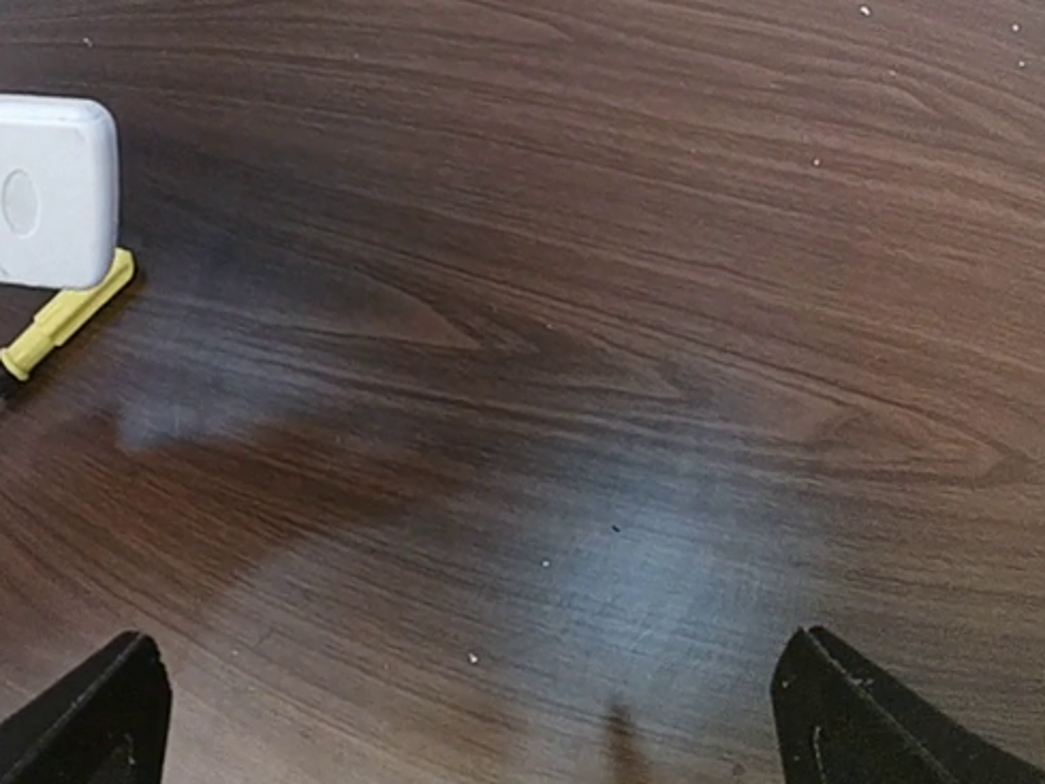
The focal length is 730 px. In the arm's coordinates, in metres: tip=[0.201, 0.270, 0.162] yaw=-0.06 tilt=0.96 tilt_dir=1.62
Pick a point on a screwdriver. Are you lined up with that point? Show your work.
Screwdriver: pixel (73, 308)
Where the gripper would land, going straight down: (543, 687)
Gap right in the image ≈ -0.210 m
Gap up in the image ≈ 0.156 m
Image right, in the arm's axes = (cos(yaw), sin(yaw)) = (cos(-0.06), sin(-0.06)) = (0.998, -0.060)
Image up, in the arm's axes = (-sin(yaw), cos(yaw)) = (0.060, 0.998)
Move = gap right × image right + gap up × image up = -0.210 × (0.998, -0.060) + 0.156 × (0.060, 0.998) = (-0.200, 0.168) m
New position = tip + move = (0.201, 0.270) + (-0.200, 0.168) = (0.001, 0.438) m
Distance to move = √((-0.200)² + 0.168²) = 0.261 m
Lined up (within 0.02 m)? 0.261 ≥ 0.02, so no
